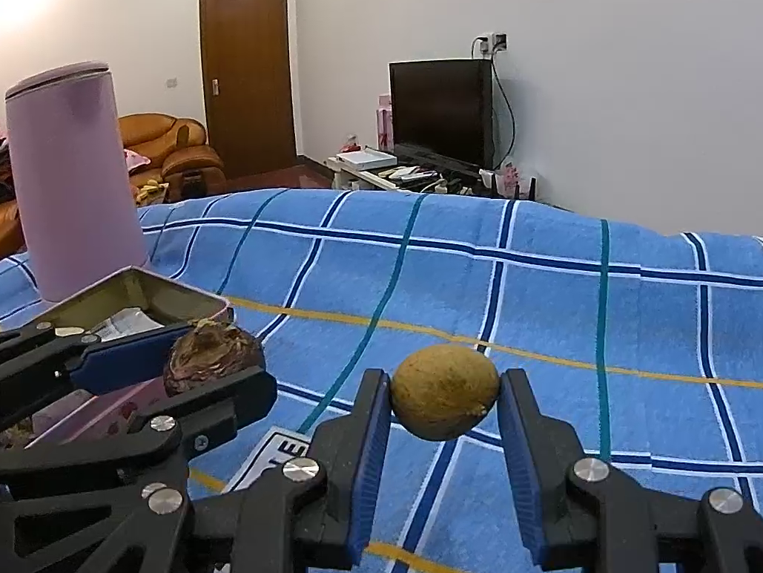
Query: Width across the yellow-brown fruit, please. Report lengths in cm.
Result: It measures about 2.8 cm.
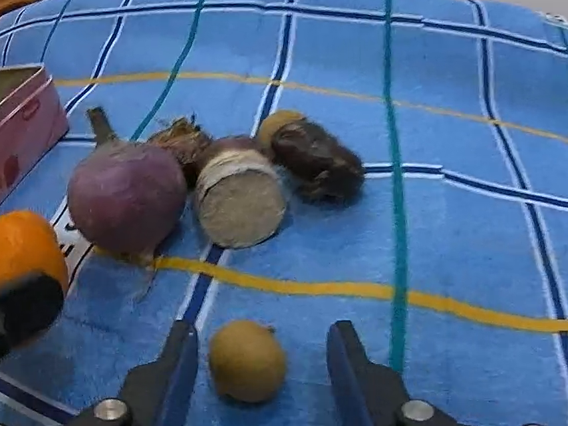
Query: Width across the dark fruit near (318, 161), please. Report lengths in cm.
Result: It measures about 3.0 cm.
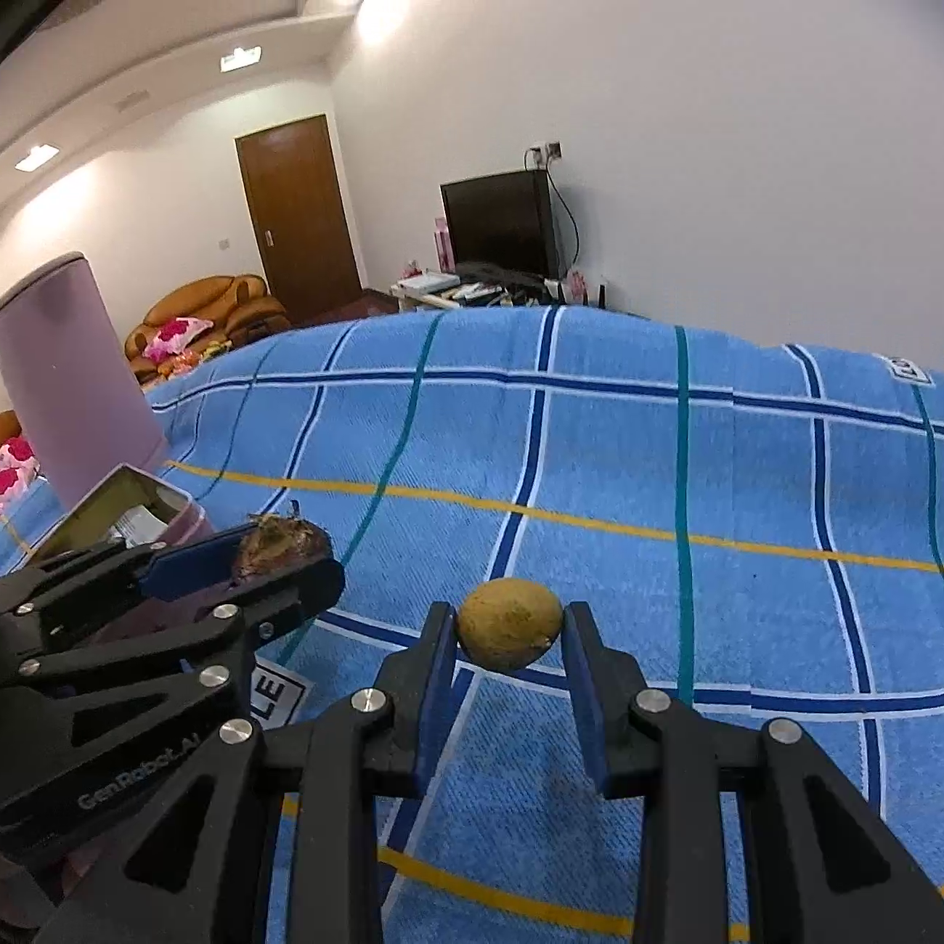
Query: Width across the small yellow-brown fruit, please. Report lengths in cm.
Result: It measures about 2.7 cm.
